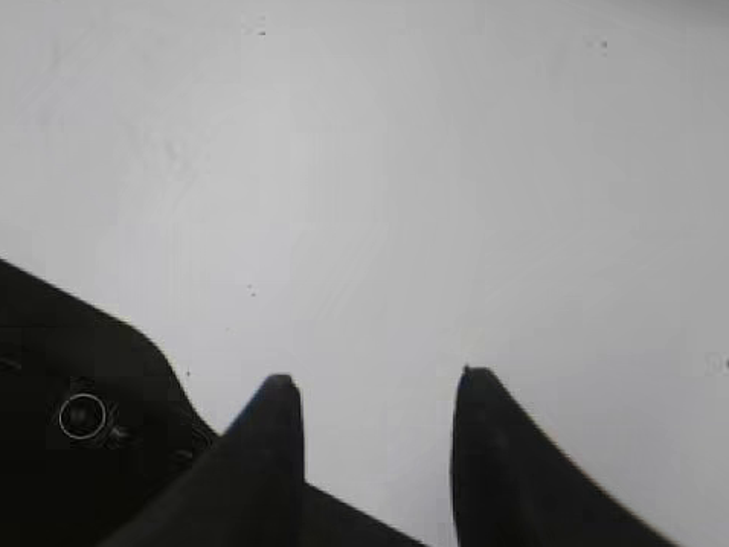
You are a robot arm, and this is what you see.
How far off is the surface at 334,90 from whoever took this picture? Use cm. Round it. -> approx. 35 cm
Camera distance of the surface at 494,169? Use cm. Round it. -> approx. 35 cm
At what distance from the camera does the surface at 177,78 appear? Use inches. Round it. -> approx. 14 in
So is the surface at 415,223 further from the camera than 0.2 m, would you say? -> yes
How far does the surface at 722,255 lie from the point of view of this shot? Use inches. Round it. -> approx. 14 in
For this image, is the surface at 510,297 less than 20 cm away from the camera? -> no
